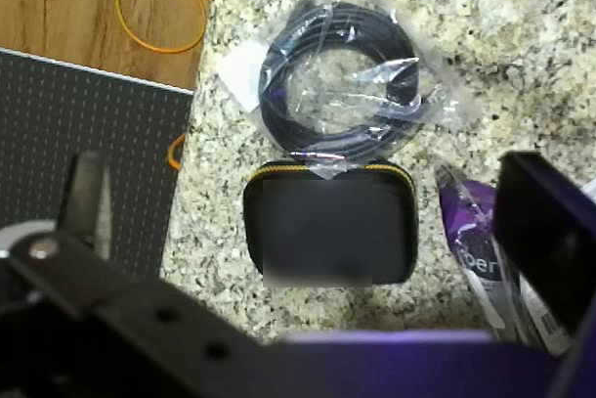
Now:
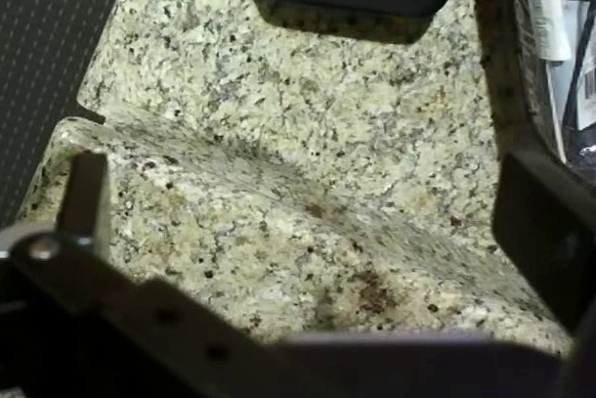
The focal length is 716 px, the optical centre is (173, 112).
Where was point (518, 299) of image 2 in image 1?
out of view
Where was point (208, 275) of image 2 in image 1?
out of view
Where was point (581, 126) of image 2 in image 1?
hidden
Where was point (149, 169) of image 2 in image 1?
out of view
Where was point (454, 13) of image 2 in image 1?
[433, 254]
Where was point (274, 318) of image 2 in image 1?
out of view
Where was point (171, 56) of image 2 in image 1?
hidden
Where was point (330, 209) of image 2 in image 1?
out of view
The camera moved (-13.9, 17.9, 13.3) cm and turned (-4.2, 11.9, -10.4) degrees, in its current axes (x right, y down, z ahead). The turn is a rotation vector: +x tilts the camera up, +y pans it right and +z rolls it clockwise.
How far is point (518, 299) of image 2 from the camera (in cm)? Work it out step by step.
Match in image 1: out of view, so can't triangulate
Estimated depth ≈ 53.2 cm
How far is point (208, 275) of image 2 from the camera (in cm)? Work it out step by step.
Match in image 1: out of view, so can't triangulate
Estimated depth ≈ 49.3 cm
